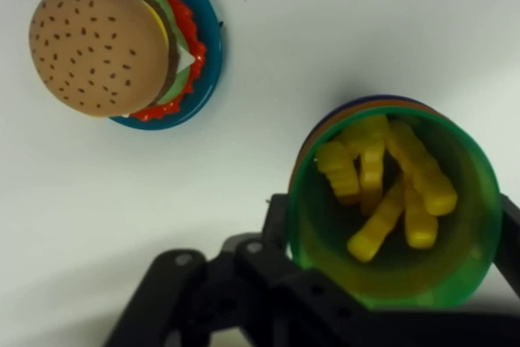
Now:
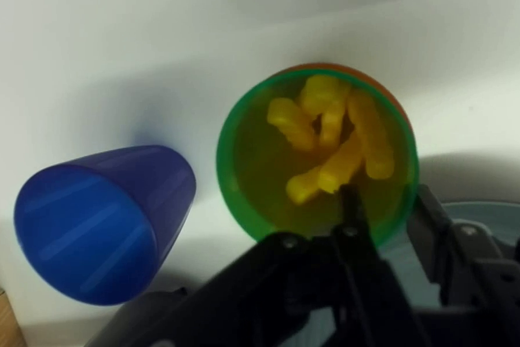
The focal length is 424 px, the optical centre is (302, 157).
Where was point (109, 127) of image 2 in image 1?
hidden
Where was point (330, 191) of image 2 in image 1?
moved
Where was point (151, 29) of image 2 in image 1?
[469, 34]
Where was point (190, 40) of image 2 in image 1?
[516, 37]
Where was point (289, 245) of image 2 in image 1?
on the gripper
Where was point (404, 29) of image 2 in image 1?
out of view
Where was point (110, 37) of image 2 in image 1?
[418, 52]
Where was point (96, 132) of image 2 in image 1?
hidden
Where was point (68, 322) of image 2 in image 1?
out of view
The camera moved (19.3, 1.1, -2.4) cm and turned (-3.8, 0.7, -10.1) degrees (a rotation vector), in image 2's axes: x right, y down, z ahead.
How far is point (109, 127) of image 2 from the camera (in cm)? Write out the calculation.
Match in image 1: hidden, so can't triangulate
Depth ≈ 28.3 cm
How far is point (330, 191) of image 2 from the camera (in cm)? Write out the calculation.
Match in image 1: it moved, so can't triangulate
Depth ≈ 19.0 cm
